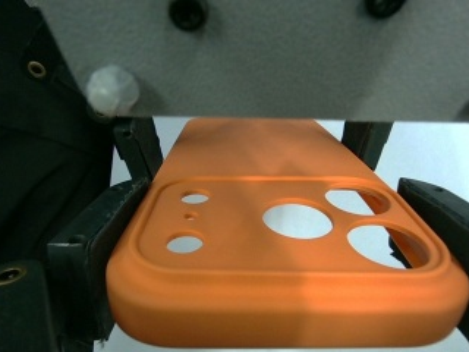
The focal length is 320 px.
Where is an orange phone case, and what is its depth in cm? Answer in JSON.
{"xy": [260, 289], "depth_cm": 5.6}
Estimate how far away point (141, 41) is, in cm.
6.6
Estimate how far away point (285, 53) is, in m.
0.07
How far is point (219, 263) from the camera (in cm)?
6.0
